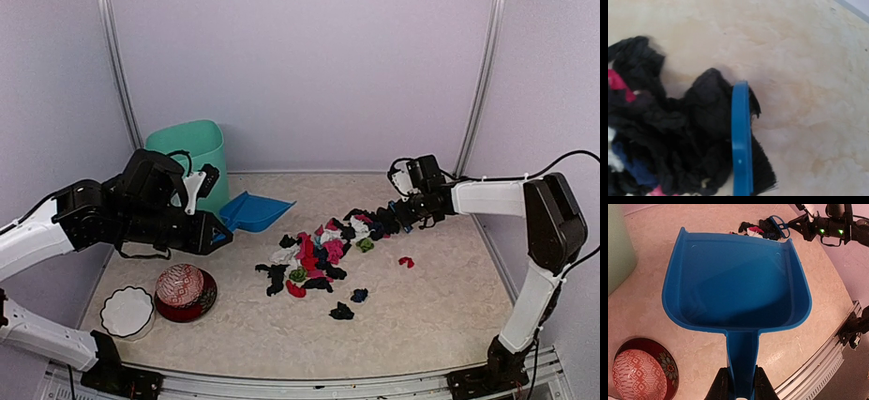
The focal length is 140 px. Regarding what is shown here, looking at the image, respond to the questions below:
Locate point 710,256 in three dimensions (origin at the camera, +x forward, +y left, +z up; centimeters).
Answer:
(12.6, 2.6, 4.2)

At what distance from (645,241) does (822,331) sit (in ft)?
2.09

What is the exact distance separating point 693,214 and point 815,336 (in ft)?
1.91

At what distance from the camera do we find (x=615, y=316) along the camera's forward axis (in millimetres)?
260

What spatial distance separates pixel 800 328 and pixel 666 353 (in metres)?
0.37

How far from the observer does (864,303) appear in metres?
0.56

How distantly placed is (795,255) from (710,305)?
3.65 inches

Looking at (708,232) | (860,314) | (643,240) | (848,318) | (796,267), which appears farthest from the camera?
(860,314)

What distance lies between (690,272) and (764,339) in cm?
29.1

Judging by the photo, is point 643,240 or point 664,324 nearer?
point 664,324

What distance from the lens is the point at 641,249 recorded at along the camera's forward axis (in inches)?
12.95

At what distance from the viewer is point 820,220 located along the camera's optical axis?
1.047 feet

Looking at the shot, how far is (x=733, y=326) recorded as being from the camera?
0.377 ft

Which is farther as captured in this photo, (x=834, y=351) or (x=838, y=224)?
(x=834, y=351)

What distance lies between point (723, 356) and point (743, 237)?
0.27 meters

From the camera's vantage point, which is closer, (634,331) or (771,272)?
(771,272)

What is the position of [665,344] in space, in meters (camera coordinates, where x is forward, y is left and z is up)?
(0.285, 0.164, -0.095)

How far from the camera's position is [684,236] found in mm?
124

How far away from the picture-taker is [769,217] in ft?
1.68

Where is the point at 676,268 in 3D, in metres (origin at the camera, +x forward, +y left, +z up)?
(0.111, 0.052, 0.028)

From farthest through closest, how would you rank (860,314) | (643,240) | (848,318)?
(860,314)
(848,318)
(643,240)

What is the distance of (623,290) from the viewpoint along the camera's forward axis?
28.4 cm

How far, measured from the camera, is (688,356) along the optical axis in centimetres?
29.3
